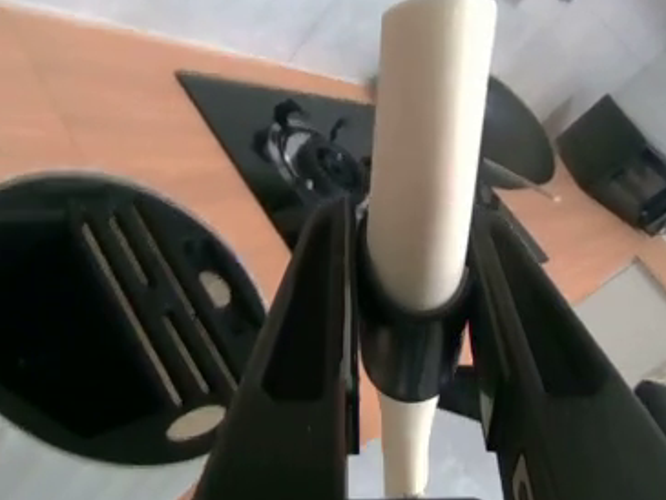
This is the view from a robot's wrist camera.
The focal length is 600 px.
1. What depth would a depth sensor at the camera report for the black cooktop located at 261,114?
85.2 centimeters
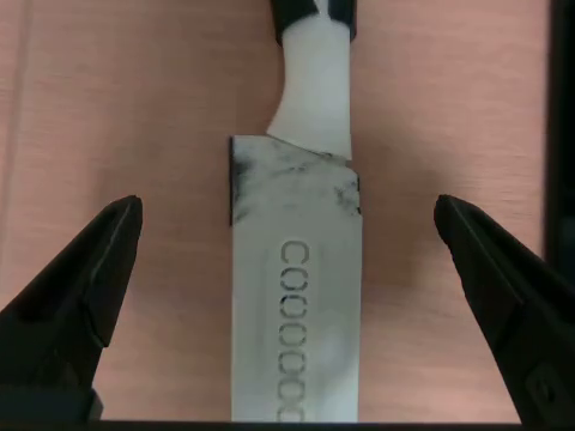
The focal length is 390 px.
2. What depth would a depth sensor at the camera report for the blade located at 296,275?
12.3 centimeters
